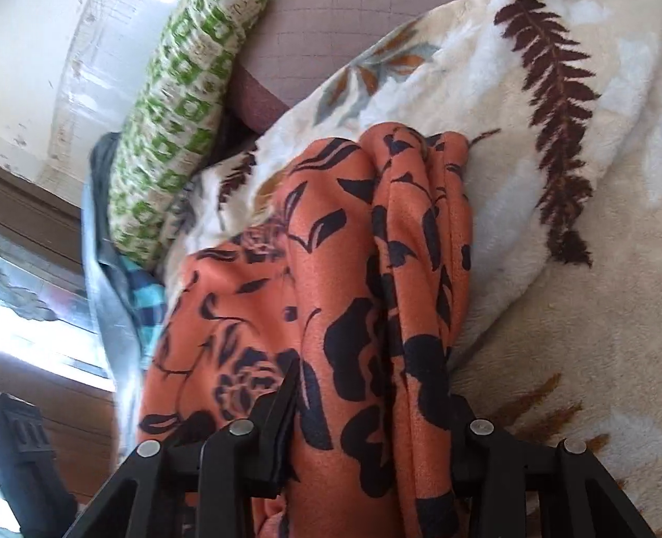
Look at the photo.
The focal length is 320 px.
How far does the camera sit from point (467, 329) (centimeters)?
Approx. 12.3 centimeters.
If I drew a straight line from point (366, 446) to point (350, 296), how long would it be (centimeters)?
Approx. 3.8 centimeters.
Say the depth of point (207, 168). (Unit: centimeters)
Approx. 42.4 centimeters.
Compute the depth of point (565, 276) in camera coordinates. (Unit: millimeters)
Approx. 105 millimeters.
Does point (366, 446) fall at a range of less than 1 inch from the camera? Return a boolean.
False
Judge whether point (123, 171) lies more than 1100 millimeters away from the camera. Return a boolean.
False
